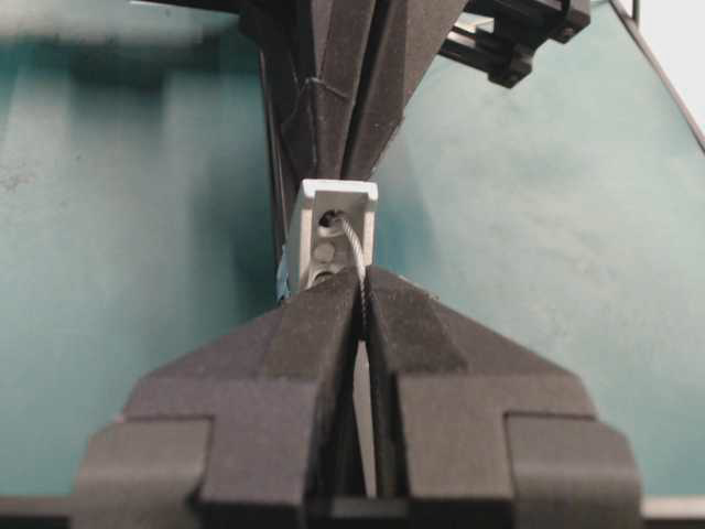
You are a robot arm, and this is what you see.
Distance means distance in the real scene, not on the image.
Input: How far from the point at 116,120 is the point at 563,333? Roughly is fine.
Output: 195 millimetres
Input: How far are the point at 588,332 and the point at 134,463 from each other? Roughly is fine.
Output: 81 millimetres
Input: I'd like to know how much farther the point at 174,95 is than the point at 134,463 from where the camera is. Roughly is fine.
Output: 213 millimetres
Input: I'd like the distance from the camera to the point at 199,287. Roughly is fine.
Output: 220 millimetres
Input: Is the gap between the camera and the point at 588,332 smaller than 74 millimetres?
Output: no
Input: Could you estimate how far the point at 208,180 is from the camera? Roughly is fine.
Output: 248 millimetres
Input: Need the closer of the point at 116,120 and the point at 563,333 to the camera.
Output: the point at 563,333
Input: Let me check the distance from the point at 174,95 to the point at 208,180. Roughly is fine.
Output: 47 millimetres
